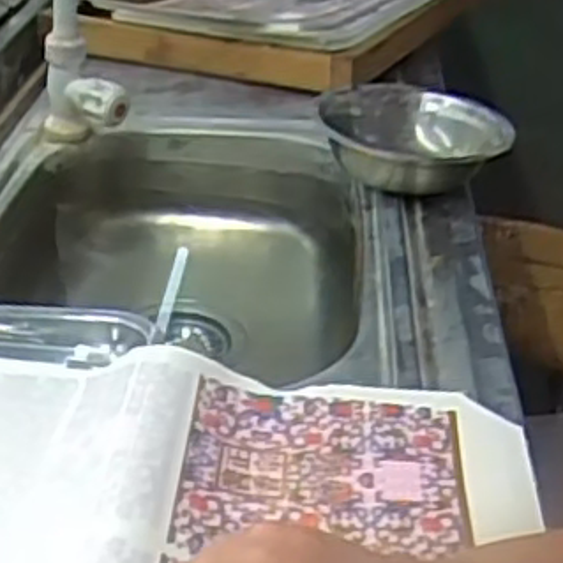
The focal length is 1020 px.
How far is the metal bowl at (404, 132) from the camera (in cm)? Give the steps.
Endpoints: (328, 138), (516, 138)
True size ≈ 15.6 cm
Size in pixels = 516 - 328 = 188 px
Depth = focal length * true size / size in pixels = 1020 * 15.6 / 188 = 84.6 cm
